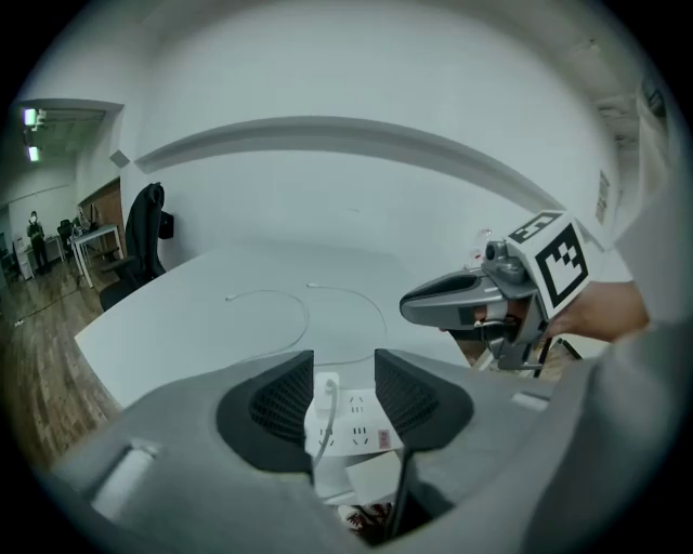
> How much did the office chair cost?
I can't tell the chair's price from the photo.
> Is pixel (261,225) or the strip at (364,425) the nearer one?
strip at (364,425)
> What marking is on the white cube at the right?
Black-and-white square marker patterns
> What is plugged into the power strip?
A white plug with a cable
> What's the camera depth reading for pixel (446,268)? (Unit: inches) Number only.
43.2
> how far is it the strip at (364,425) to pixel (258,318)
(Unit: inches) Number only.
13.0
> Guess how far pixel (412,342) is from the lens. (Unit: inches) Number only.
14.7
